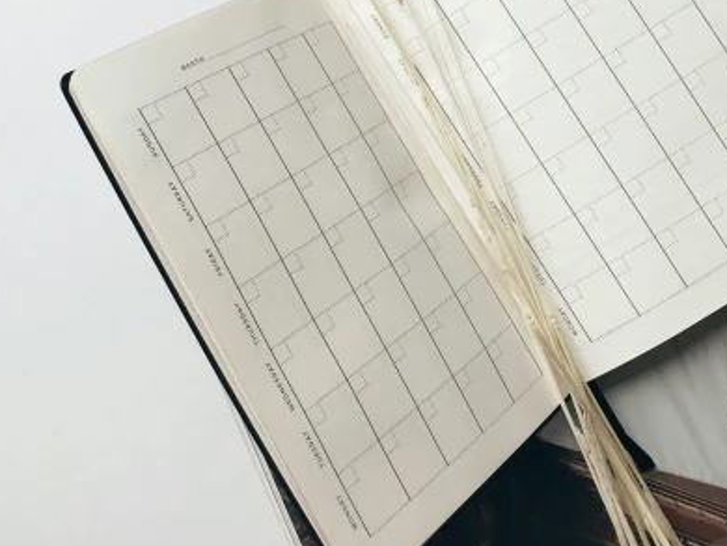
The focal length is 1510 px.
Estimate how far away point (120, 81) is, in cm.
53.2
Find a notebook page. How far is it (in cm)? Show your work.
Position in the image: (315, 271)
Endpoints: (187, 25), (444, 517)
Span in the image = √((444 - 187)² + (517 - 25)²) = 555 px
Actual span ≈ 19.9 cm
Depth = focal length · actual span / span in the image = 1510 · 19.9 / 555 = 54.1 cm
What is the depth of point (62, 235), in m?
0.60
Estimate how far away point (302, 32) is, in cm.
57.7
